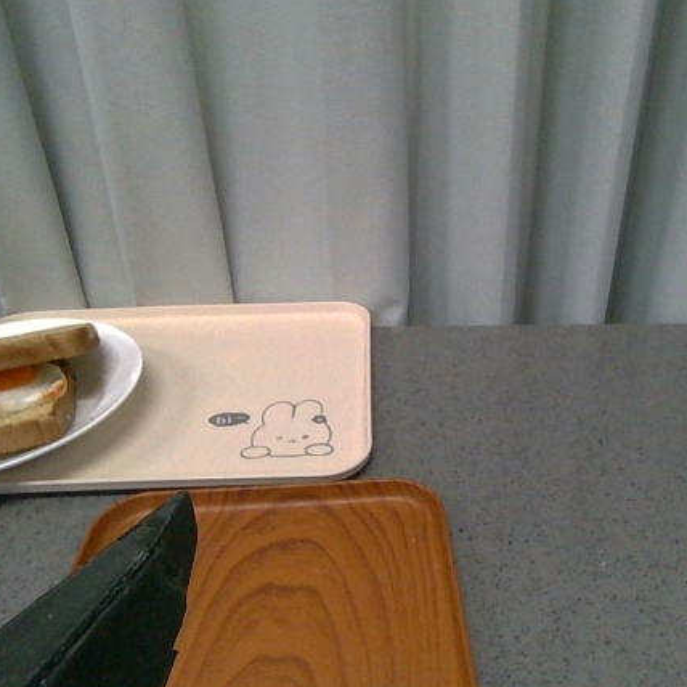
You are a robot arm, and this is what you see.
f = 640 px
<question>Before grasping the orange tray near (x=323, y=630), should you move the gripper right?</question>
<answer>nope</answer>
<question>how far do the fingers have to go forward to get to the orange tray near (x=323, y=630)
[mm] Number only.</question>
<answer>150</answer>
